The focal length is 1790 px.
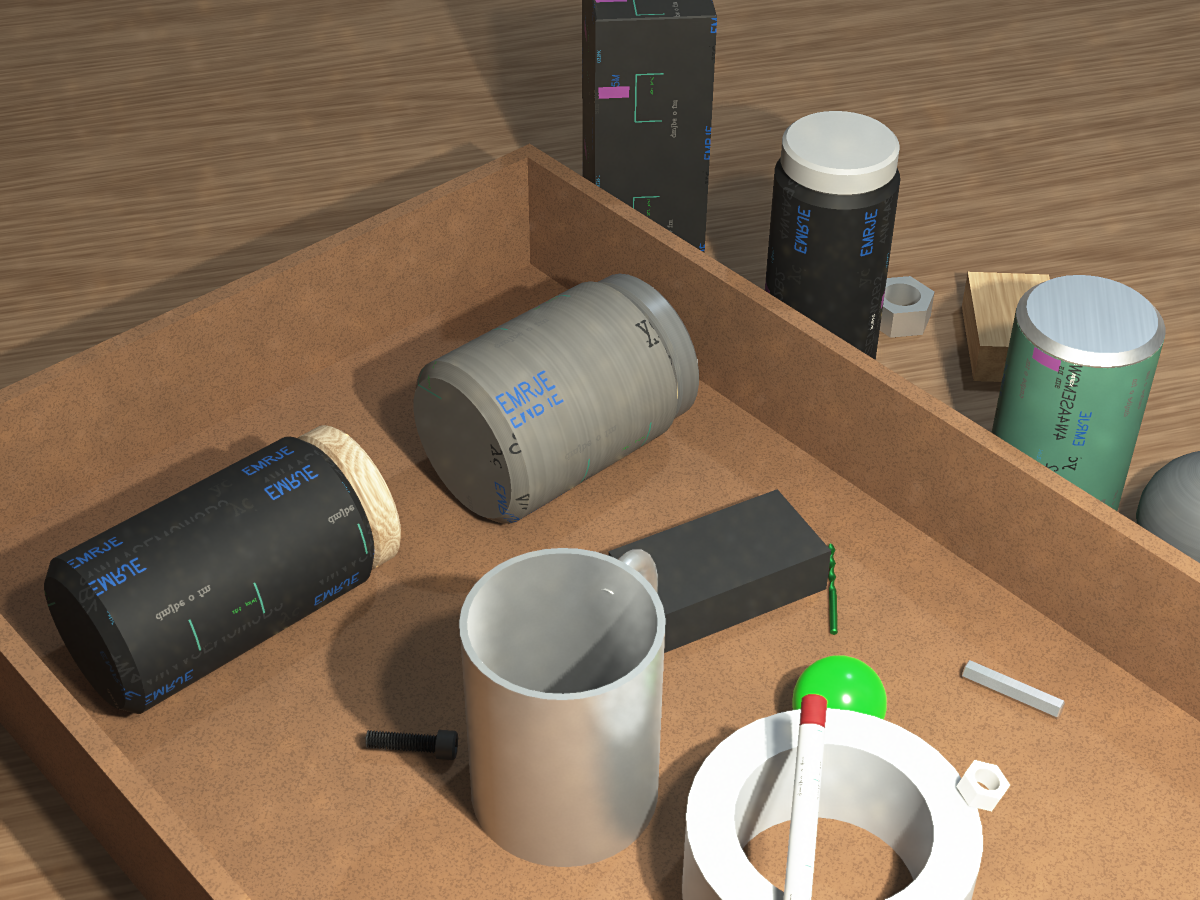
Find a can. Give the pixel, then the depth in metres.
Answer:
(1080,379), 0.789 metres

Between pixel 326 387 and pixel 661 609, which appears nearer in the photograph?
pixel 661 609

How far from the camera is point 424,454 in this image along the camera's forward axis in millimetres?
909

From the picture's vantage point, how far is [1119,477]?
838 millimetres

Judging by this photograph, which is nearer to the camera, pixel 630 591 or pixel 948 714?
pixel 630 591

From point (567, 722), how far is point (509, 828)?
0.078m

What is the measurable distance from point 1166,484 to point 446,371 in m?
0.334

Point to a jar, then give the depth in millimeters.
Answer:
(221, 566), 757 millimeters

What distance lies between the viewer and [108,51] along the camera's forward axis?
121.8 centimetres

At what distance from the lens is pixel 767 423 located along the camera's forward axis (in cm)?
92.6

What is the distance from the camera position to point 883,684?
797mm

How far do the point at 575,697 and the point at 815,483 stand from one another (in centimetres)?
27.6

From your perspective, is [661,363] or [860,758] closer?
[860,758]

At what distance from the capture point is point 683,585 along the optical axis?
0.806 m

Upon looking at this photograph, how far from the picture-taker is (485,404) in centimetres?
81.6

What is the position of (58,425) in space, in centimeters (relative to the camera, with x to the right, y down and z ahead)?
(-25.9, -1.2, 85.6)

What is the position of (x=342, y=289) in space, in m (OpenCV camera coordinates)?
(-0.135, -0.084, 0.939)

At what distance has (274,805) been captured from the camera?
2.446 ft

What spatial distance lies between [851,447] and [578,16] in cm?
50.3
